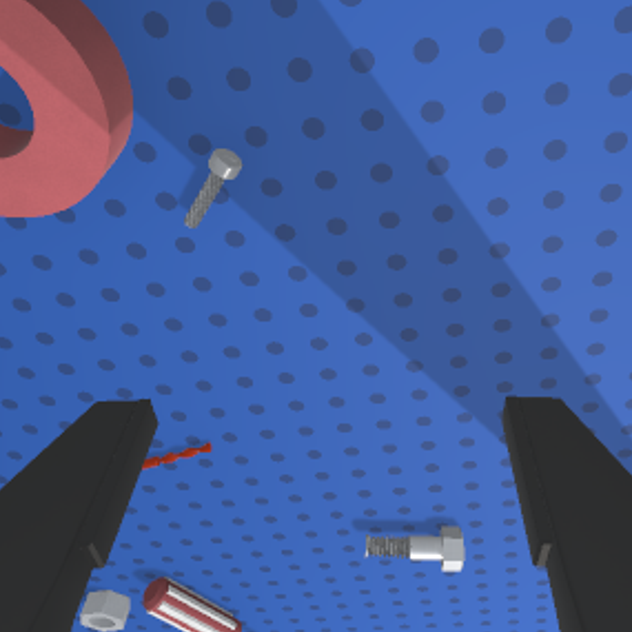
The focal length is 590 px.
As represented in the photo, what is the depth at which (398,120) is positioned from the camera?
171 millimetres

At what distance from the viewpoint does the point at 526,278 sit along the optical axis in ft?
0.677

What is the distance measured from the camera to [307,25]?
155mm

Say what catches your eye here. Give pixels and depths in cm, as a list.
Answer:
- screwdriver (196, 615): 39.1 cm
- bolt (213, 182): 18.5 cm

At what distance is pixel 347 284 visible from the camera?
217 mm

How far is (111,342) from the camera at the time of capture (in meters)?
0.250

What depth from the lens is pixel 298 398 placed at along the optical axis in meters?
0.264

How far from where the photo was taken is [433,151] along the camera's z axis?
0.177m

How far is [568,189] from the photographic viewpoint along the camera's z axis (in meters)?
0.180
